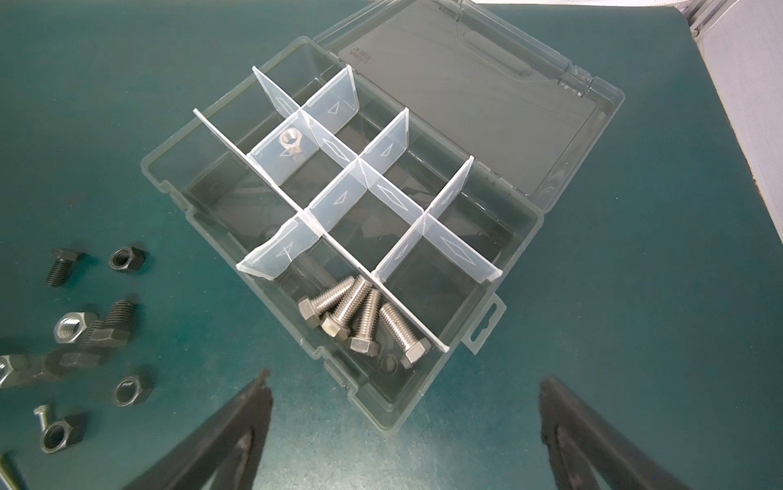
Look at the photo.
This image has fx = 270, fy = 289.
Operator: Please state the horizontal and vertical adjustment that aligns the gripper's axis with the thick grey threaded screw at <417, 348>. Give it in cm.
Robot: It's 1.4 cm right and 8.7 cm down in the gripper's frame.
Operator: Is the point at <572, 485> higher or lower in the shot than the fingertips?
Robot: The point at <572, 485> is lower in the shot.
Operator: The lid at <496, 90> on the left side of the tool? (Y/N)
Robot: N.
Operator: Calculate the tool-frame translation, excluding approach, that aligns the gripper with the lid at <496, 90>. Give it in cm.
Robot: The sideways and vertical offset from the gripper's axis to the lid at <496, 90> is 11.7 cm right and 8.6 cm up.
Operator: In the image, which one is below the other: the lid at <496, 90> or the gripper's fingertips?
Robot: The gripper's fingertips appear below the lid at <496, 90> in the image.
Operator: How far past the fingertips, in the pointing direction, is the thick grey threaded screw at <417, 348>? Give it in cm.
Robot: Roughly 9.9 cm.
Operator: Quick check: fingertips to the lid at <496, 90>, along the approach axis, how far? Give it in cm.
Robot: Estimated 30.7 cm.
